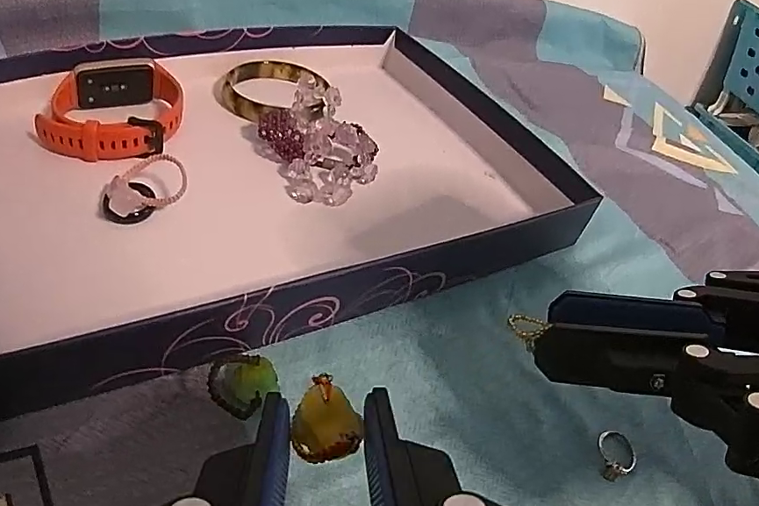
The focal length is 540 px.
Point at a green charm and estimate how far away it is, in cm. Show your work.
Pixel: (244, 385)
Edge pixels: (216, 404), (266, 358)
Size in pixels = sqrt((266 - 216)^2 + (404 - 358)^2) = 68 px
Real size ≈ 2.1 cm
Distance from the camera = focal length * real size / size in pixels = 540 * 2.1 / 68 = 16.7 cm
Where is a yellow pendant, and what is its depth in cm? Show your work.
Pixel: (325, 431)
Edge pixels: (302, 397), (344, 457)
Size in pixels = sqrt((344 - 302)^2 + (457 - 397)^2) = 73 px
Real size ≈ 1.7 cm
Distance from the camera = focal length * real size / size in pixels = 540 * 1.7 / 73 = 12.6 cm
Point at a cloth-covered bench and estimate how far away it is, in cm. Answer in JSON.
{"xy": [494, 407], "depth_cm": 18.0}
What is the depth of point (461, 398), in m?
0.180
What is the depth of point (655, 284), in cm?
24.7
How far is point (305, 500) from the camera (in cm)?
14.6
